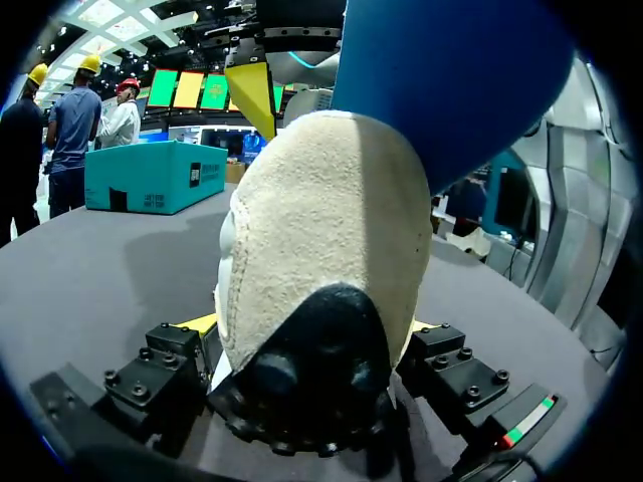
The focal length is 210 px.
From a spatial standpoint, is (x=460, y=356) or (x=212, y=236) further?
(x=212, y=236)

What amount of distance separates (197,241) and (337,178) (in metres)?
0.253

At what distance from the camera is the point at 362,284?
0.054 m

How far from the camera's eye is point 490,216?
1815 millimetres

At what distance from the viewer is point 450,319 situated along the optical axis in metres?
0.161

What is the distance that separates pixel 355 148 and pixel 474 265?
395 millimetres

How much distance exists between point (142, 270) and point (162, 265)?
24 millimetres

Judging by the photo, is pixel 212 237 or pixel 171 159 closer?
pixel 212 237

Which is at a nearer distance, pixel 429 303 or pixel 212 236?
pixel 429 303

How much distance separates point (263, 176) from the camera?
57mm

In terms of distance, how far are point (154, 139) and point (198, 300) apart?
19.635 feet

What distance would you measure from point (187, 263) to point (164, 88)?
6396mm

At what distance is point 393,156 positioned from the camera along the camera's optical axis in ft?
0.175

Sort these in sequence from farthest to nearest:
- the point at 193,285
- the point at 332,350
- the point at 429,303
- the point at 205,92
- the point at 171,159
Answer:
the point at 205,92 > the point at 171,159 > the point at 429,303 > the point at 193,285 > the point at 332,350

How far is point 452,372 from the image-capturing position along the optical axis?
0.049 meters

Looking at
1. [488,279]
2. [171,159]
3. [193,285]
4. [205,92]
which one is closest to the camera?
[193,285]

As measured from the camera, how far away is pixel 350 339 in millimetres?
50

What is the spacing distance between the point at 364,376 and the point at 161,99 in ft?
21.258

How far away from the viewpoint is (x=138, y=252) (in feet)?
0.616

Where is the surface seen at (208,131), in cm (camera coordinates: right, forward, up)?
(-234.2, 380.8, 241.1)

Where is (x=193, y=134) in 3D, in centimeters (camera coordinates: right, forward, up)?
(-284.3, 393.1, 249.4)

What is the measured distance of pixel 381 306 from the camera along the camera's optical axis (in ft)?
0.181

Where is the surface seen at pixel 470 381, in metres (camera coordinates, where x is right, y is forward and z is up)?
(0.048, 0.041, -0.043)
